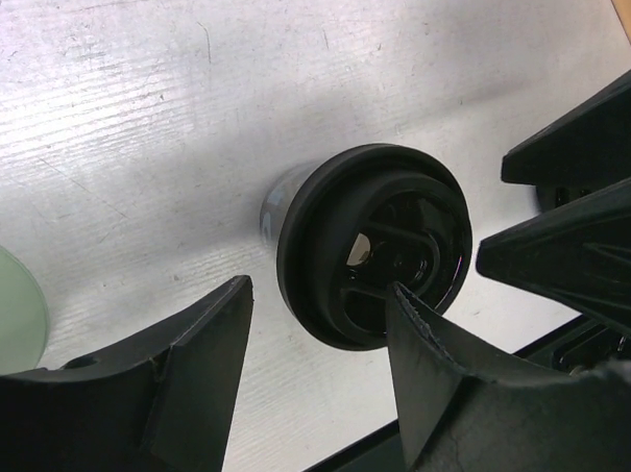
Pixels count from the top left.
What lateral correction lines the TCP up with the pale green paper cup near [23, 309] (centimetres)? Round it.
Left: 15 centimetres

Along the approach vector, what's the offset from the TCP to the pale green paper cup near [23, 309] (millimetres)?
19 millimetres

